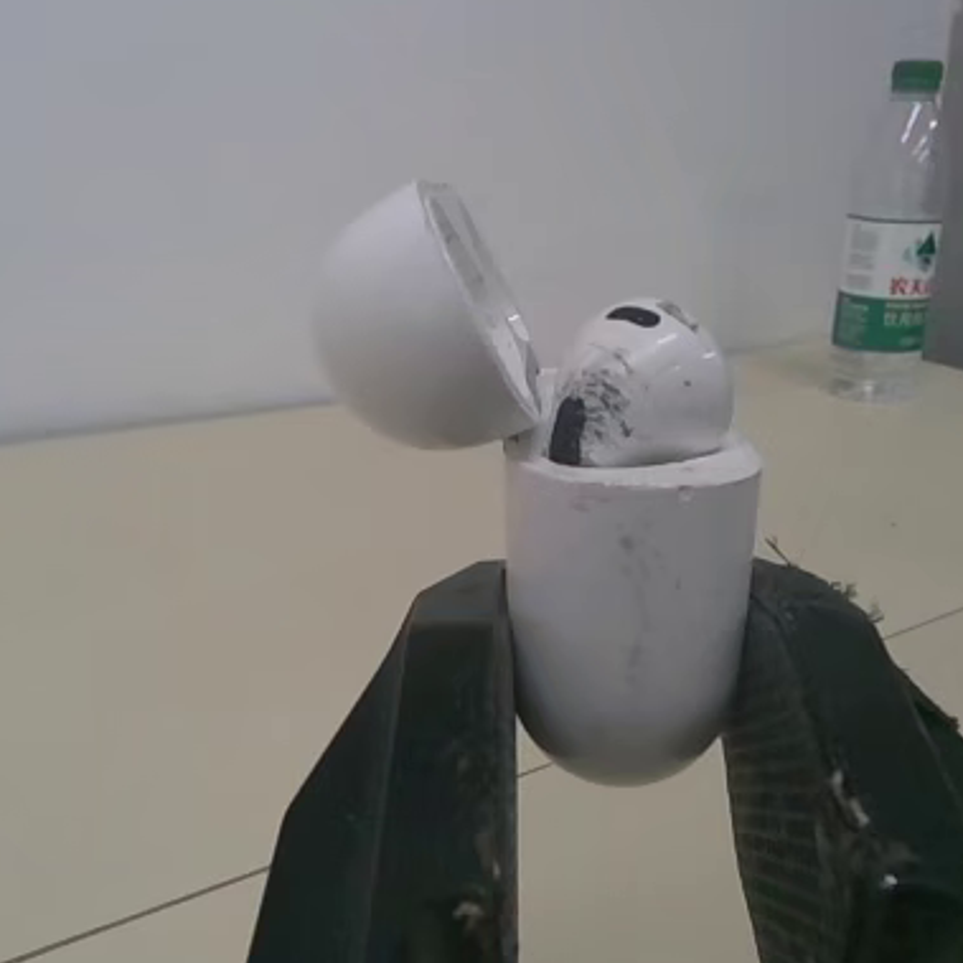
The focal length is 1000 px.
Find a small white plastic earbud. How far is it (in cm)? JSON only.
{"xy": [644, 382], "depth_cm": 7.6}
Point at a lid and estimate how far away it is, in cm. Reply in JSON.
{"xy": [417, 323], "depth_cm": 7.2}
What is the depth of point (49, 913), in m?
0.235
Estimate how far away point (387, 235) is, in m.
0.072
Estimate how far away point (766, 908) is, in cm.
7.4
